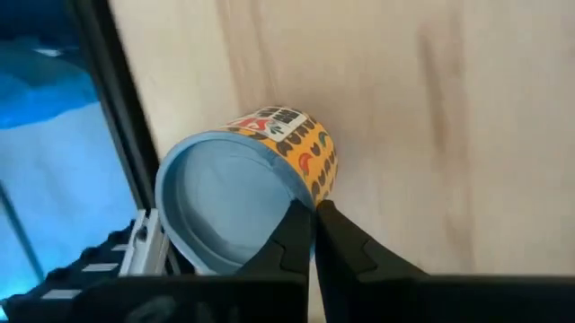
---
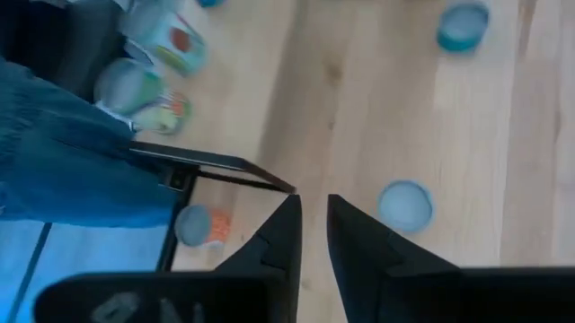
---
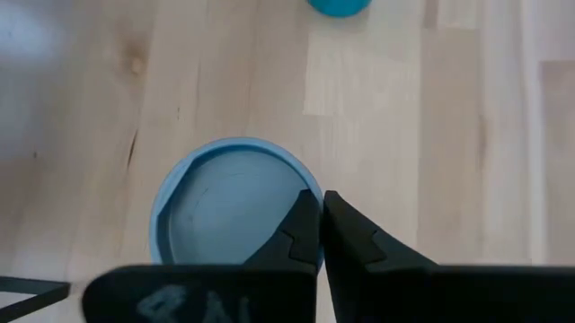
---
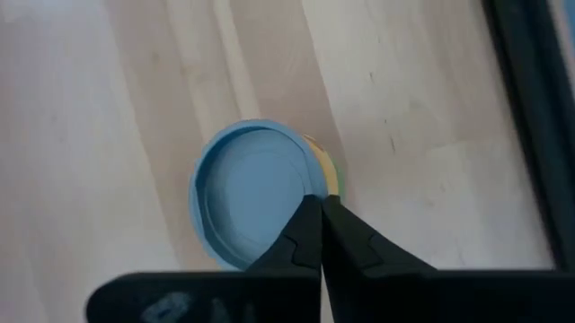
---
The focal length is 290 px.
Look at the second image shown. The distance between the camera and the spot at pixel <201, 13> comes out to 42.7 cm.
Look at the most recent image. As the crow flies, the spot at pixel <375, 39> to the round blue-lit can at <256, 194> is 12.5 cm.
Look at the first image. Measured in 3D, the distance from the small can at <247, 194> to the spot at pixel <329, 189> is 3.4 cm.
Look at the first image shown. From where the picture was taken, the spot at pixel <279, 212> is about 11.0 cm away.
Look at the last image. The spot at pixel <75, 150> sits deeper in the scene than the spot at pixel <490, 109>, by 6.4 cm.
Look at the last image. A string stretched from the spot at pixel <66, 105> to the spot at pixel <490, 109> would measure 30.2 cm.
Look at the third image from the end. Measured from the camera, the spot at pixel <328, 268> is 40.9 cm away.
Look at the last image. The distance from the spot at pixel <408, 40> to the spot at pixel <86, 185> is 25.9 cm.
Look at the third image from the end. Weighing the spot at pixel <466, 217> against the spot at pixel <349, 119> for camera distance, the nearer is the spot at pixel <466, 217>.
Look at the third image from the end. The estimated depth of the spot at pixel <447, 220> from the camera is 37.2 cm.
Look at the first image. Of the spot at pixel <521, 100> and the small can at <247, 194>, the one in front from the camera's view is the small can at <247, 194>.
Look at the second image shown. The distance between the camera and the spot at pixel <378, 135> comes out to 43.4 cm.
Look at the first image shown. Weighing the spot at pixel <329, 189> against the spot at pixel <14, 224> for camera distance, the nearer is the spot at pixel <329, 189>.
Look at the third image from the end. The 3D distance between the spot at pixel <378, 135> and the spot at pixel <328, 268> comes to 20.6 cm.
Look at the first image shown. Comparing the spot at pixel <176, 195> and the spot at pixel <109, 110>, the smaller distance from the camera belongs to the spot at pixel <176, 195>.
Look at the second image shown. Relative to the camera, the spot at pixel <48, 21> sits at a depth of 100.2 cm.
